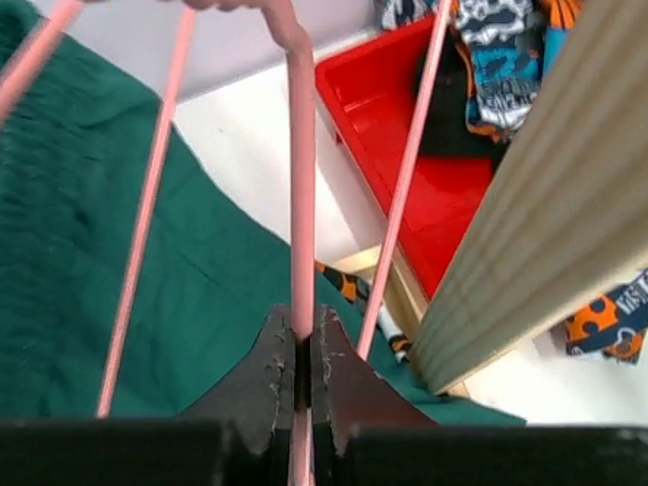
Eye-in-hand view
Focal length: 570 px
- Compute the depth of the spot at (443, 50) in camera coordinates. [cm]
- 57.6 centimetres.
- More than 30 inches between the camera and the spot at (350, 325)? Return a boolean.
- False
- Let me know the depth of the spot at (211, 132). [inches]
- 25.0 inches.
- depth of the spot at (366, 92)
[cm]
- 62.9 centimetres.
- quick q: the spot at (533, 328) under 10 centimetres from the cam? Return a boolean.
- False
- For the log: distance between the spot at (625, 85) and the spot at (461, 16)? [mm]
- 499 millimetres.
